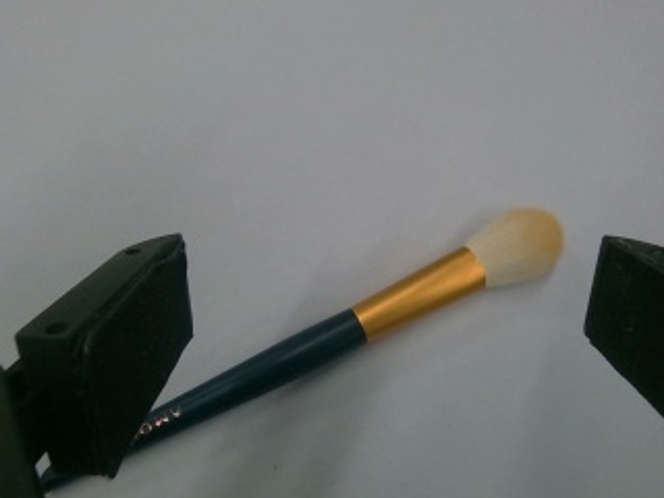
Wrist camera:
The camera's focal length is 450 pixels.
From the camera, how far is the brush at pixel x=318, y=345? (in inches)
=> 5.7 in
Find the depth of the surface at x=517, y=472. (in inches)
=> 5.6 in
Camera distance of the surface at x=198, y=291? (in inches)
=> 6.3 in
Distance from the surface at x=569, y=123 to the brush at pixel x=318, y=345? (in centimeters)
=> 14.5 cm
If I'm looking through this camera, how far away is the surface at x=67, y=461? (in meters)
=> 0.066 m
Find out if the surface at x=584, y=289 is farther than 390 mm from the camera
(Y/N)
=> N
